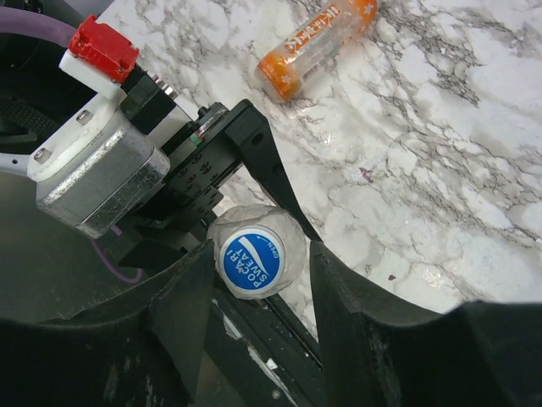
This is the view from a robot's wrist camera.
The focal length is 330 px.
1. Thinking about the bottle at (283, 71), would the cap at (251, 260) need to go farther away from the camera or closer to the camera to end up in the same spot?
farther
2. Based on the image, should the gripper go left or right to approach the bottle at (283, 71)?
right
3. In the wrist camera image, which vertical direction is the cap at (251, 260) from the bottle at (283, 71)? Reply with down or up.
down
